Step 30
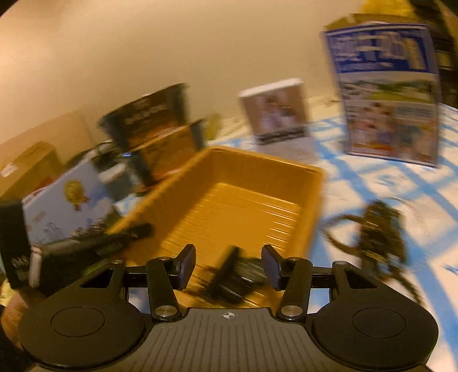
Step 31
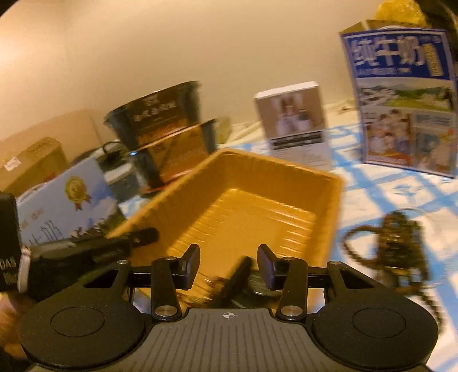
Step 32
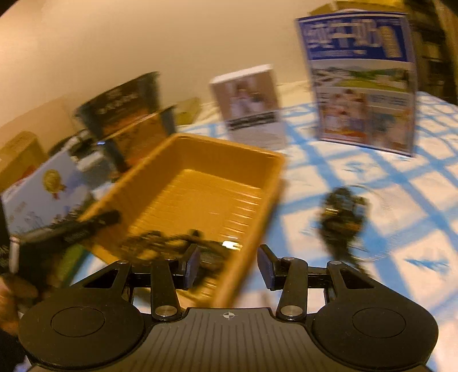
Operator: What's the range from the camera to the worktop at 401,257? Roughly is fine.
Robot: approx. 7 inches
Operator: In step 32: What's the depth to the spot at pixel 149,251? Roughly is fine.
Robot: approx. 10 inches
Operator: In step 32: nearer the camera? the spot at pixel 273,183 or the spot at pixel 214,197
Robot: the spot at pixel 273,183
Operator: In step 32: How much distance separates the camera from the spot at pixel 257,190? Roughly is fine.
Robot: approx. 14 inches
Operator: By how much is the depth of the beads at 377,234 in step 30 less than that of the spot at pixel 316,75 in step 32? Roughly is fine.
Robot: 6 inches
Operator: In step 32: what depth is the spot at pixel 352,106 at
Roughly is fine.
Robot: approx. 13 inches
